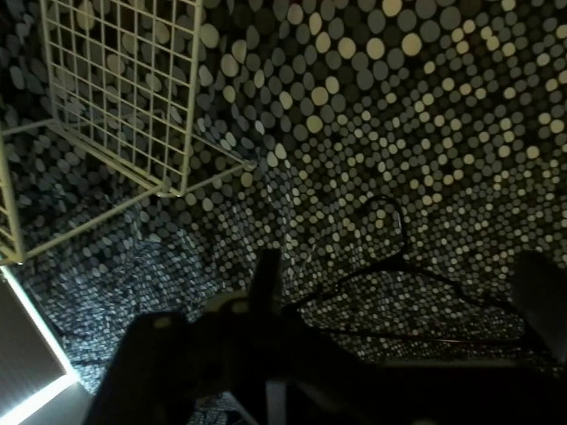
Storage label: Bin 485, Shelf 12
how far apart the spot at (540, 130) and the point located at (191, 100)
No need to be exact. 39 cm
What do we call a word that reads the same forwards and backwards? A word that reads the same in both directions is called a palindrome.
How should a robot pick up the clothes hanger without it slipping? Grip its thin frame firmly
Estimate depth: the point located at (191, 100). No need to be exact. 51 cm
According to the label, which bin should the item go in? Bin 485
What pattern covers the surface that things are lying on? Light dots on a dark background
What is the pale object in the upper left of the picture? It is a rack or holder made of pale wire with a grid panel.
